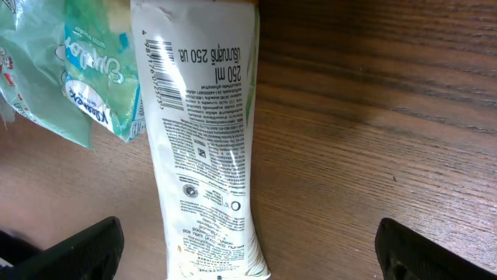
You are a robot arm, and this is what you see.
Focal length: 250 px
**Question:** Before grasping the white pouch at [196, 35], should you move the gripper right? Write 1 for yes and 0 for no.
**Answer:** 0

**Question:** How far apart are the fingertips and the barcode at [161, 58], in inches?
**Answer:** Roughly 3 in.

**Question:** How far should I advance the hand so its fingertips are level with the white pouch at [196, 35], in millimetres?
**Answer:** Roughly 14 mm.

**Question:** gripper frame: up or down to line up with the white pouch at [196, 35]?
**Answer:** Up.

